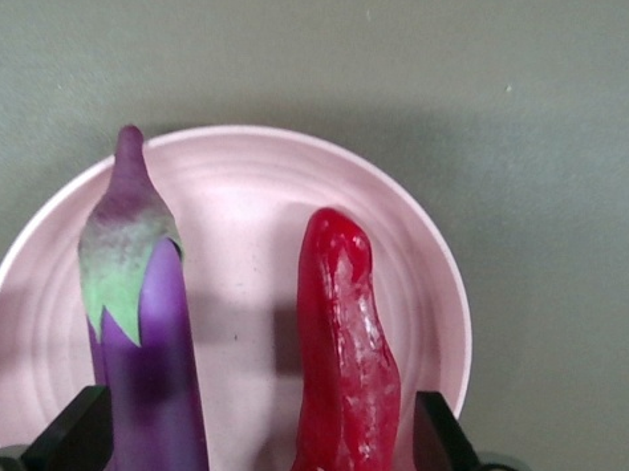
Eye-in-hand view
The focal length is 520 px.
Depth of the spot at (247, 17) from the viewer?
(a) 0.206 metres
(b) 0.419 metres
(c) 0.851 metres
(a)
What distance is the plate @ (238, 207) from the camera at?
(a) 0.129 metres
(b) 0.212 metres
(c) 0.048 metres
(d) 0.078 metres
(b)
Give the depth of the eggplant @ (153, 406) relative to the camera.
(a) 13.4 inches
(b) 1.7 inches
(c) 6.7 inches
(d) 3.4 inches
(c)
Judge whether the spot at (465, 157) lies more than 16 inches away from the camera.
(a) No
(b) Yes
(a)
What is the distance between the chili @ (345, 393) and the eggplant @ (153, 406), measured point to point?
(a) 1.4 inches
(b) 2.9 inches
(b)
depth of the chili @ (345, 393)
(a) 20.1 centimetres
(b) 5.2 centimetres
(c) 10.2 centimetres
(a)
